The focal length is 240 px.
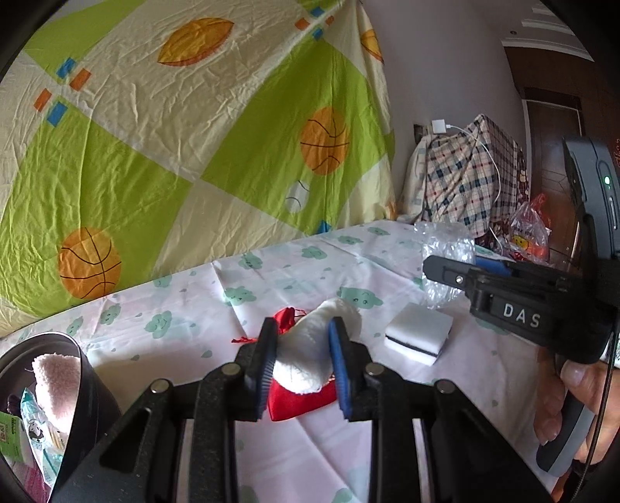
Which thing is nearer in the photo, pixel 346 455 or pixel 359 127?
pixel 346 455

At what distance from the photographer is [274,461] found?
122 millimetres

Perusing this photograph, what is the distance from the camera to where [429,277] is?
0.522ft

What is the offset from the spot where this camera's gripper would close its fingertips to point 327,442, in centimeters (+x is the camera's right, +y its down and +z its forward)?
(1.8, 9.3, 0.4)

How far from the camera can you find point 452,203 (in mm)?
612

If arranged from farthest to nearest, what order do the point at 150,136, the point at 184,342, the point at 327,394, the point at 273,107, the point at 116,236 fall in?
the point at 273,107 → the point at 116,236 → the point at 150,136 → the point at 184,342 → the point at 327,394

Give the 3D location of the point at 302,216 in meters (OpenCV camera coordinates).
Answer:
(-0.002, -0.109, 0.524)

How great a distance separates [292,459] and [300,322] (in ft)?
0.342

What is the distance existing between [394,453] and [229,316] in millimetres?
277

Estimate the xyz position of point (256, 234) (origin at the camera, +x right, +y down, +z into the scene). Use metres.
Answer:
(-0.099, -0.063, 0.491)

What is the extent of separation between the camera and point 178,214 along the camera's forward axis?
1.254 feet

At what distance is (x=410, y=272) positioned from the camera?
0.353 metres

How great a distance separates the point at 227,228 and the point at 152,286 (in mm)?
188

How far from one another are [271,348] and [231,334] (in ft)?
0.588

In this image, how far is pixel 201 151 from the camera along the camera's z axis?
1.161 feet

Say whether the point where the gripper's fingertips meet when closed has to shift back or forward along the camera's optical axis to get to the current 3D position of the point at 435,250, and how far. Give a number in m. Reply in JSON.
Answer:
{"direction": "forward", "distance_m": 0.032}

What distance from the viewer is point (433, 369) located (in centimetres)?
18.0

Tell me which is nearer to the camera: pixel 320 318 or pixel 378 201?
pixel 320 318

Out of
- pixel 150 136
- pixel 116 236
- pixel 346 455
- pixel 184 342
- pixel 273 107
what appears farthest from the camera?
pixel 273 107

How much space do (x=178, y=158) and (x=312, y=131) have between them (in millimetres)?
284

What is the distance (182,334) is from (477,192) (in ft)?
2.783

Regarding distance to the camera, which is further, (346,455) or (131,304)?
(131,304)

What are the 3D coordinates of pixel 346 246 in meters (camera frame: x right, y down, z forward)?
(0.087, -0.037, 0.473)

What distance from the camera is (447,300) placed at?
0.161 m

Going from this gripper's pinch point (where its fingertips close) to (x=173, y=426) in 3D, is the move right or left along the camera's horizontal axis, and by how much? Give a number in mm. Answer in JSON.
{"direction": "left", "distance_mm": 42}

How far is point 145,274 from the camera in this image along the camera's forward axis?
15.26 inches

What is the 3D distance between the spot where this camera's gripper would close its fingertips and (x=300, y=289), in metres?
0.208
